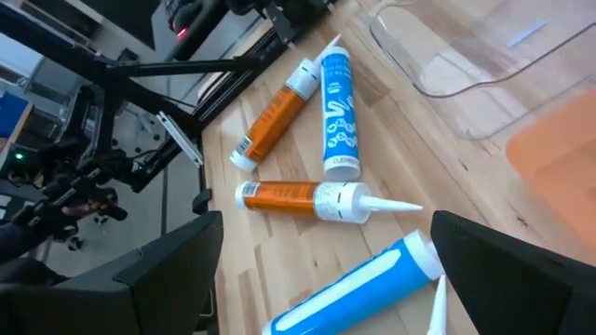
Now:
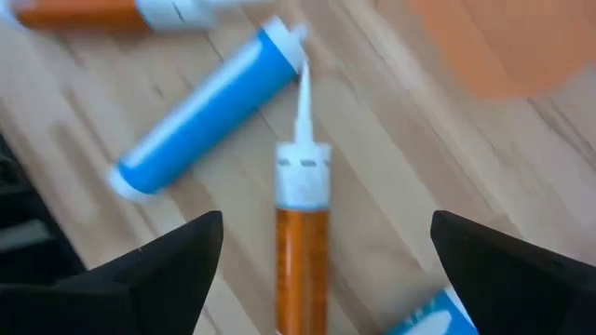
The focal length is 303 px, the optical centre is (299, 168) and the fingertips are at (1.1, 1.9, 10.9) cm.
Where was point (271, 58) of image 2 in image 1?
[408, 266]
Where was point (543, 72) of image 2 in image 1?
out of view
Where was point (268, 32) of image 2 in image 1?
[407, 243]
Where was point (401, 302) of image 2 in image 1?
out of view
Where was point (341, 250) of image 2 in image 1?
out of view
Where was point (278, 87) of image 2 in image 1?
[414, 290]
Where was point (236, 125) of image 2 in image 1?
[369, 315]
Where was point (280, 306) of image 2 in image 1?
out of view
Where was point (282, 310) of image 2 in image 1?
out of view
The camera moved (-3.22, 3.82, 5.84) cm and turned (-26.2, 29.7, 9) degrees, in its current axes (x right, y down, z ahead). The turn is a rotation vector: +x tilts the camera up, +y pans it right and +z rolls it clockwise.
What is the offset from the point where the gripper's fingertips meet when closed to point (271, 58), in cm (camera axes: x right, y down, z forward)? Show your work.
Match in image 1: (408, 266)
Lens distortion: small
Without the rotation = (408, 266) rotated by (26.2, -29.7, -9) degrees = (245, 116)
Disparity in y = 116 - 58 = 58 px
Pixels from centre = 116 - 168 = -52 px
Depth = (focal length * move down - pixels from centre * move ahead) / disparity = (303 * 3.82 - (-52) * 5.84) / 58 = (1157.46 - (-303.68)) / 58 = 1461.14 / 58 = 25.2 cm
Right of the camera ~ -2.4 cm
Down from the camera ~ -9.3 cm
From the fingertips = (right, down, depth) - fingertips = (-2.4, -9.3, 25.2) - (1.1, 1.9, 10.9) = (-3.5, -11.2, 14.3) cm
Is that point where the fingertips would close? no
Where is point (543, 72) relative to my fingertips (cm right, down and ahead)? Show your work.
Match in image 1: out of view, so can't triangulate
Depth by eye ~ 25.4 cm
Right of the camera ~ 20.7 cm
Down from the camera ~ -8.2 cm
From the fingertips = (right, down, depth) - fingertips = (20.7, -8.2, 25.4) - (1.1, 1.9, 10.9) = (19.6, -10.1, 14.5) cm
Is that point where the fingertips would close? no
